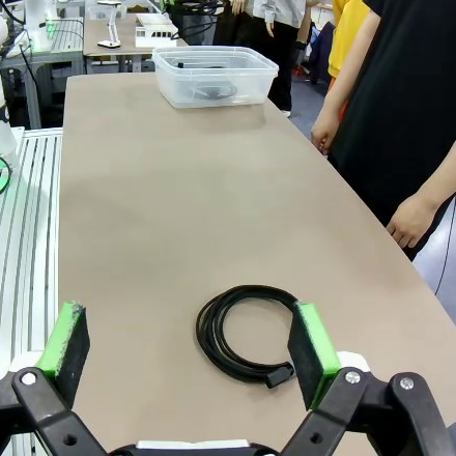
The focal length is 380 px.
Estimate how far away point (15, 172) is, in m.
0.958
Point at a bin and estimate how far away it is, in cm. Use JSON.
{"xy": [215, 75], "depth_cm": 90.5}
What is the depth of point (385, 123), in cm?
76.3
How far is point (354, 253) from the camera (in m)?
0.599
